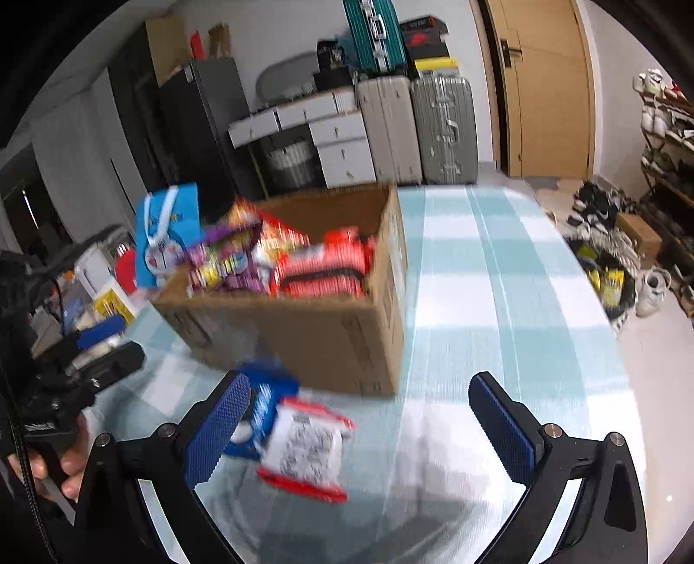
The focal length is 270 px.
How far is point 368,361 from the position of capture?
0.575 feet

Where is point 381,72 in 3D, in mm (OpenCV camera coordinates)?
(146, -1552, 1319)

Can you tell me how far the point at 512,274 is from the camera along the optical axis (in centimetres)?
29.5

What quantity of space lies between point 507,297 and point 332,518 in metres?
0.28

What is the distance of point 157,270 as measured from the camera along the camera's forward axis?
625 millimetres

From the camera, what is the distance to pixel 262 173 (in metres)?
2.28

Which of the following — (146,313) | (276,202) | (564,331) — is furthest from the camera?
(146,313)

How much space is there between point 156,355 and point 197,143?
8.742ft

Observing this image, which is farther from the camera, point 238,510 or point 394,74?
point 394,74

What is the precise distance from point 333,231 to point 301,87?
2.39m

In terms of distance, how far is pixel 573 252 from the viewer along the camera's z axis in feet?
1.88

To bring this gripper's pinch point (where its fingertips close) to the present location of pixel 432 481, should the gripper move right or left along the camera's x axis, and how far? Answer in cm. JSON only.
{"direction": "right", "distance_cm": 5.2}

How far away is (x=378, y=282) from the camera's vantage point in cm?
14.9

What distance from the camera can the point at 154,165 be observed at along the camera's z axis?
2.24m

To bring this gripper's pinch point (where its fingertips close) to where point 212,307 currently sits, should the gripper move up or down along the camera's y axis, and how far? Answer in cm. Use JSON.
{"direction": "up", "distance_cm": 3.1}

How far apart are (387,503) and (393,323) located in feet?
0.44

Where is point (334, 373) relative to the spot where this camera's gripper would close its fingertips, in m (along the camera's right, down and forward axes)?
(-0.021, 0.020, 0.069)

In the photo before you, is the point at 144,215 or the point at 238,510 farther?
the point at 144,215

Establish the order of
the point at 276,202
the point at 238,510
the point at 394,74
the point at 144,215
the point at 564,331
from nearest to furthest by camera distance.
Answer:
the point at 238,510 < the point at 564,331 < the point at 276,202 < the point at 144,215 < the point at 394,74

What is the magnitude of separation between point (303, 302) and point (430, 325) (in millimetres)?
161

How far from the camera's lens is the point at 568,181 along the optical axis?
5.286ft

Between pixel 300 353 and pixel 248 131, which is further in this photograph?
pixel 248 131

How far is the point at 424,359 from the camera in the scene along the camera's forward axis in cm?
24.0

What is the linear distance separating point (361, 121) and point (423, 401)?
1.95 meters

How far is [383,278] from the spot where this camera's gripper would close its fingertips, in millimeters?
57

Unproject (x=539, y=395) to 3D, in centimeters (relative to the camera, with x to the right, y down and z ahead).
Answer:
(15.5, 8.3, 18.1)

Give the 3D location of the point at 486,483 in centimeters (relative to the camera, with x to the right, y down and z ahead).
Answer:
(9.2, 13.5, 14.4)
